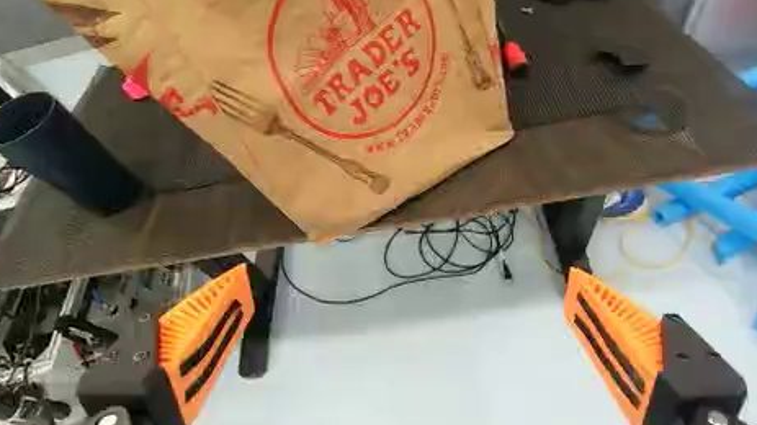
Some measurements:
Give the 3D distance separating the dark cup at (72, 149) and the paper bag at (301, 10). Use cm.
Close to 35.7 cm.

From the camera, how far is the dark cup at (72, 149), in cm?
It's 47.8 cm away.

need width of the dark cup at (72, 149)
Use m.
0.080 m

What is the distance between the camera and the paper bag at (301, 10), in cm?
I'd say 35.8 cm.

